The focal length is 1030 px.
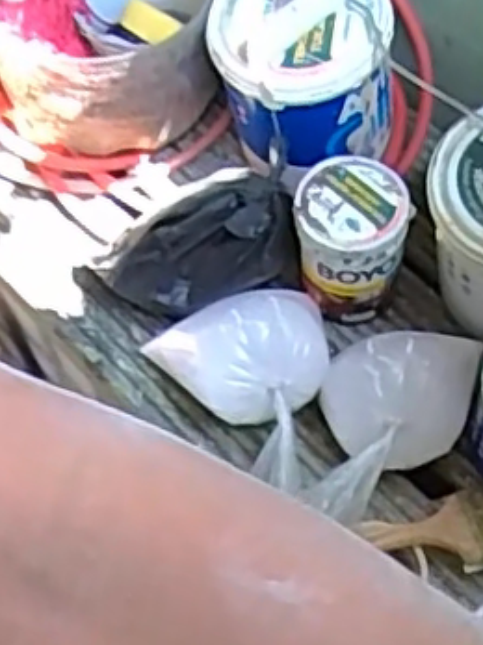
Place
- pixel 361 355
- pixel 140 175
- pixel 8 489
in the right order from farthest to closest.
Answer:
1. pixel 140 175
2. pixel 361 355
3. pixel 8 489

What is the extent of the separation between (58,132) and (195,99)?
155mm

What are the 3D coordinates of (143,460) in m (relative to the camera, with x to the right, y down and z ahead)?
(-0.023, 0.033, 0.255)

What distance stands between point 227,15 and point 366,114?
17.3cm

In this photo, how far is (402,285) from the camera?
1104 mm

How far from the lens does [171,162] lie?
3.854 feet

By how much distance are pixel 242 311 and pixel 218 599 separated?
71.7 centimetres

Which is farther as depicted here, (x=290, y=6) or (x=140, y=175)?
(x=140, y=175)

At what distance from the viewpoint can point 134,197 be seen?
114.1cm

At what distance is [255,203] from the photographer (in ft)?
3.135

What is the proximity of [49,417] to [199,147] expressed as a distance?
3.163 ft

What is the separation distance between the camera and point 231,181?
39.01 inches

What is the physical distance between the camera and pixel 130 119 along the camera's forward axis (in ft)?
3.528

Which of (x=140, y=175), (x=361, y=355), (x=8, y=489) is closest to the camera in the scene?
(x=8, y=489)

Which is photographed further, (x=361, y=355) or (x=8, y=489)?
(x=361, y=355)

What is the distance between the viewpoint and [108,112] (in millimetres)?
1059

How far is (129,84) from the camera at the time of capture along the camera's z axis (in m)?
1.033

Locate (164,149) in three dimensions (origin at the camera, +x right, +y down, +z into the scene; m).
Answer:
(-0.087, -0.196, 1.171)

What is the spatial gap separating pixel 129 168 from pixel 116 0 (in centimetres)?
18.7

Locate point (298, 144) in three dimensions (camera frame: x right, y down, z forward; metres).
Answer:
(0.058, -0.184, 1.052)

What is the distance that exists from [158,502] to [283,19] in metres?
0.797

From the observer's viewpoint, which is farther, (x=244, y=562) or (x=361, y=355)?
(x=361, y=355)

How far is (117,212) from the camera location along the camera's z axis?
114.1 centimetres
